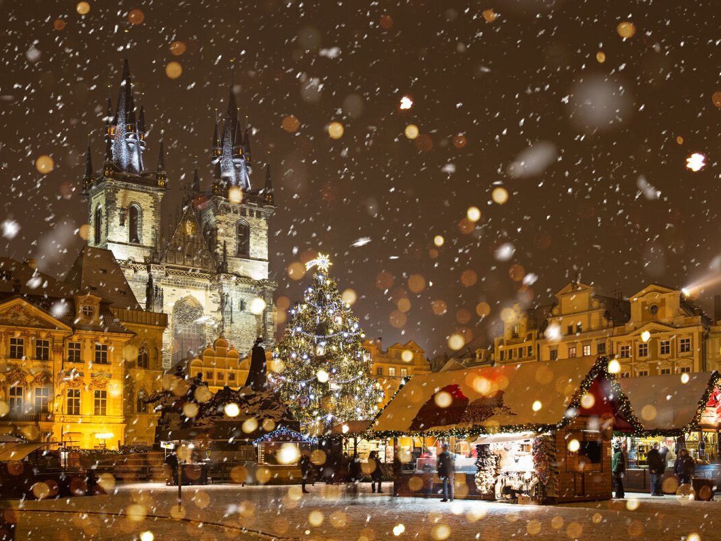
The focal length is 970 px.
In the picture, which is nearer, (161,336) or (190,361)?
(161,336)

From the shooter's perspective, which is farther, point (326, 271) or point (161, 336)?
point (161, 336)

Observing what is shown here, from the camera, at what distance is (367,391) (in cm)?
4240

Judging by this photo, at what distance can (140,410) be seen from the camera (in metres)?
59.1

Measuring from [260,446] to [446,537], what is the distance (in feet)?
60.6

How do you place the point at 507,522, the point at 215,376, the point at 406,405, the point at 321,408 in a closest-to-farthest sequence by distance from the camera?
the point at 507,522
the point at 406,405
the point at 321,408
the point at 215,376

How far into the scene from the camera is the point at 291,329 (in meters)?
42.7

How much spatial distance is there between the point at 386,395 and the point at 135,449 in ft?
105

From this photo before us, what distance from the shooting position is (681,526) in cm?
1574

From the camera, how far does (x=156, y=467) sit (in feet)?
110

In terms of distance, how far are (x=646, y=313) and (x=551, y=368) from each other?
35946 millimetres

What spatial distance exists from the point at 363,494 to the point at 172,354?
55997mm

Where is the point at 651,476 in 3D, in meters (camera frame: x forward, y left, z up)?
(24.48, -7.30, -5.16)

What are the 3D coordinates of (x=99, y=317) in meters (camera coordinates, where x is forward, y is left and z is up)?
(54.66, 14.84, -2.65)

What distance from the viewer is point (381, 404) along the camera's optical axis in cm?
7038

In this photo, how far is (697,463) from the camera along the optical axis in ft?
87.1

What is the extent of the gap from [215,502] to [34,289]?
35.5 meters

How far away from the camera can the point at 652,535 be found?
1421 cm

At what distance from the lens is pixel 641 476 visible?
91.3ft

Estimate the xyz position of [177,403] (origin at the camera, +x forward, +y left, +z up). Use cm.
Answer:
(2955, 563, -408)

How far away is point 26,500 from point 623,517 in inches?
560

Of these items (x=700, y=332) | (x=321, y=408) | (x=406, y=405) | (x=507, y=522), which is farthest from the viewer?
(x=700, y=332)

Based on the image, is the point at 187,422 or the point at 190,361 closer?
the point at 187,422
